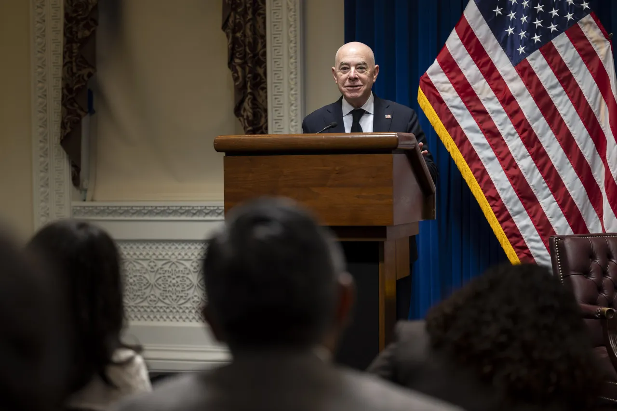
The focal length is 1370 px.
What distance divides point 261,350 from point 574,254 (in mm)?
6257

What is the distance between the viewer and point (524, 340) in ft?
6.85

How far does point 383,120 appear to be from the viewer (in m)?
7.10

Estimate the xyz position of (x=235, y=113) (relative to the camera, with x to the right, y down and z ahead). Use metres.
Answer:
(-0.53, -0.67, 9.95)

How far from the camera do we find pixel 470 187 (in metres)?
8.55

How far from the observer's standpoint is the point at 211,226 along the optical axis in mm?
10422

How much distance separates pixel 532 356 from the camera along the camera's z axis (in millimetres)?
2072

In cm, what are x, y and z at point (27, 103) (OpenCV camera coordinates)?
(-226, -82, 1099)

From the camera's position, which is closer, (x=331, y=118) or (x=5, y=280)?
(x=5, y=280)

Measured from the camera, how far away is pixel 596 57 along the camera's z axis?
8328 millimetres

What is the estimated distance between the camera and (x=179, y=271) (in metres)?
10.4

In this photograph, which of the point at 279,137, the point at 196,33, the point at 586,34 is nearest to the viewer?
the point at 279,137

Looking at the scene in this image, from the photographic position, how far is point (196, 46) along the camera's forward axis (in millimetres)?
10484

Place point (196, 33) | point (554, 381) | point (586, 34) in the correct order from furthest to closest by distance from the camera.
point (196, 33) → point (586, 34) → point (554, 381)

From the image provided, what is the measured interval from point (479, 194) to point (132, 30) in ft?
11.4

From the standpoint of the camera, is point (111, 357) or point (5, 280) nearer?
point (5, 280)

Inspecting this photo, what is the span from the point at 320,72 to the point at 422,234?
58.4 inches

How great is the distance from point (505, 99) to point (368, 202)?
388 cm

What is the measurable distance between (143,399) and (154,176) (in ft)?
31.0

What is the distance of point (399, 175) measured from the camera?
16.4ft

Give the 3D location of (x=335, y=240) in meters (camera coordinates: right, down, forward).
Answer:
(0.10, 0.12, 4.86)

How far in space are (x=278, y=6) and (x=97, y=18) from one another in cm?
144

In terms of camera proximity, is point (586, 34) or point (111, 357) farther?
point (586, 34)
